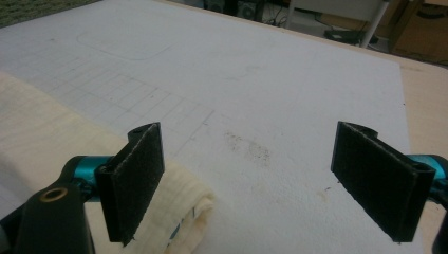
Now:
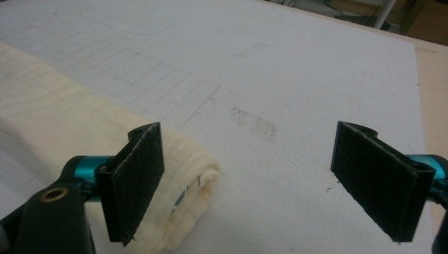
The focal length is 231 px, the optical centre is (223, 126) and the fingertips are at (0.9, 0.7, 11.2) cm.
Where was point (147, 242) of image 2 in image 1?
out of view
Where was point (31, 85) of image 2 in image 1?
[28, 115]
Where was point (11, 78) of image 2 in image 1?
[8, 108]
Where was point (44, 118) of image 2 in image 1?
[41, 149]
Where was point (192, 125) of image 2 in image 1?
[187, 151]
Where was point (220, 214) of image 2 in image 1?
[215, 242]
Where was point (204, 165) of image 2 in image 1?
[198, 196]
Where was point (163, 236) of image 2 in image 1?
out of view
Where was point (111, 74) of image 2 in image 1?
[107, 101]
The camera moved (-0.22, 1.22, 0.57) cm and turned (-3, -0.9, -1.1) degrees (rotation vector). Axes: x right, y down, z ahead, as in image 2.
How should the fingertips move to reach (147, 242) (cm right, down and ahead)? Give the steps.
Match in image 1: out of view, so can't triangulate
Estimated depth ~ 12.2 cm
Right of the camera = (x - centre x) * depth / focal length = (147 - 223) * 12.2 / 231 = -4.0 cm
Down from the camera = (y - centre y) * depth / focal length = (242 - 126) * 12.2 / 231 = 6.1 cm
From the fingertips = (right, down, depth) - fingertips = (-4.0, 6.1, 12.2) - (0.9, 0.7, 11.2) = (-4.9, 5.4, 1.0) cm
Between the fingers? no
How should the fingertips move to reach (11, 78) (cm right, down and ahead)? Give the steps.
Match in image 1: (8, 108)
Lens distortion: small
Without the rotation = (8, 108) rotated by (3, 0.9, 1.1) degrees = (14, 92)
Parallax in y = 92 - 78 = 14 px
Pixels from centre = 92 - 126 = -34 px
Depth = (focal length * move down - pixels from centre * move ahead) / parallax = (231 * 1.22 - (-34) * 0.57) / 14 = (281.82 - (-19.38)) / 14 = 301.2 / 14 = 21.5 cm
Right of the camera ~ -20.0 cm
Down from the camera ~ -4.5 cm
From the fingertips = (right, down, depth) - fingertips = (-20.0, -4.5, 21.5) - (0.9, 0.7, 11.2) = (-20.9, -5.2, 10.3) cm
Between the fingers? no
